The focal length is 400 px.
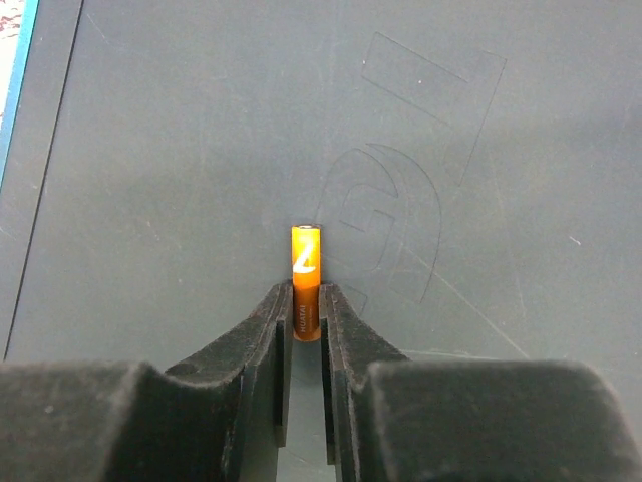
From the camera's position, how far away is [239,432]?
0.056 meters

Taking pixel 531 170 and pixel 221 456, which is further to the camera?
pixel 531 170

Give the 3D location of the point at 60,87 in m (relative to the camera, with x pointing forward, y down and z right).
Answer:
(0.145, -0.058, -0.098)

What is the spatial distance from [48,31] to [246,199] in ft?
0.308

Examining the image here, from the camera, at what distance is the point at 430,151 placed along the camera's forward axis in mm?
145

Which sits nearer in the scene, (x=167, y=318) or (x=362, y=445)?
(x=362, y=445)

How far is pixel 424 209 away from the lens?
147mm

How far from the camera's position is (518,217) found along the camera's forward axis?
14.7 cm

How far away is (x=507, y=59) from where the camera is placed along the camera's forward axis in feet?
0.457

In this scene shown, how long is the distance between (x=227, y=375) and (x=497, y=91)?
0.435 feet

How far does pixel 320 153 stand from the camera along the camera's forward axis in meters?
0.146

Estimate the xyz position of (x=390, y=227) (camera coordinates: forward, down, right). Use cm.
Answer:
(14.9, -0.6, 2.5)

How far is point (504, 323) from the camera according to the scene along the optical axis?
15.2cm

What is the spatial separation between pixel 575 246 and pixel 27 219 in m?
0.211

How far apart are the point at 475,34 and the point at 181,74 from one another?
0.107 m

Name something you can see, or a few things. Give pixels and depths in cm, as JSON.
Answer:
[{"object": "dark grey slab", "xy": [150, 151], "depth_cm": 14.7}, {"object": "orange battery", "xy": [306, 256], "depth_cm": 14.1}]

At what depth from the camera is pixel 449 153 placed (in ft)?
0.474
